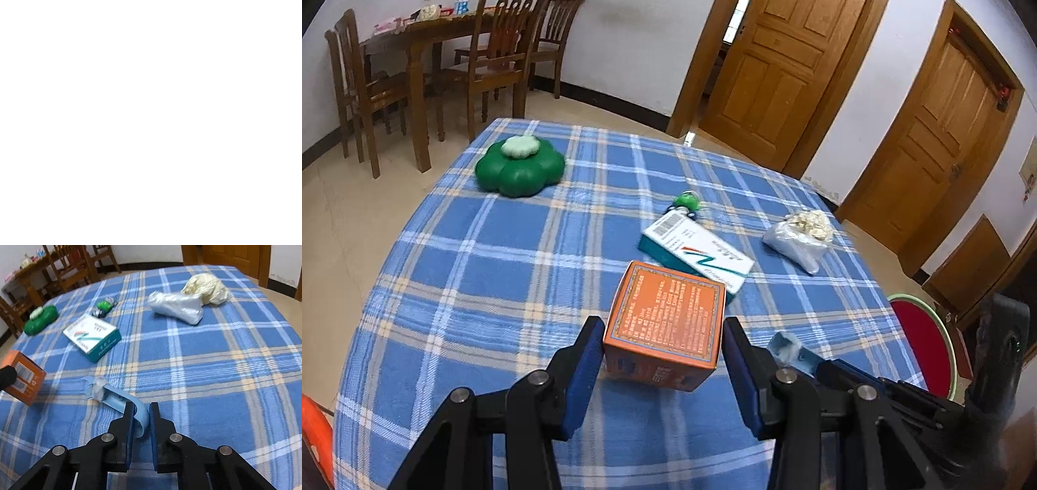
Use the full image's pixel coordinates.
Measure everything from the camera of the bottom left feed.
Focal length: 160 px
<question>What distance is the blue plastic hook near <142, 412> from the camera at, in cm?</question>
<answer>11.8</answer>
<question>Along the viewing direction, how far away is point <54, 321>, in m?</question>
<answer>0.292</answer>
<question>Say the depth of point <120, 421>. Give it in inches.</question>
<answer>3.7</answer>
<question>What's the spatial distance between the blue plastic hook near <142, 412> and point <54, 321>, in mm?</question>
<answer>299</answer>
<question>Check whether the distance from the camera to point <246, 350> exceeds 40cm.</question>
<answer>no</answer>
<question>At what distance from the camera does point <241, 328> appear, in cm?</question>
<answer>17.3</answer>
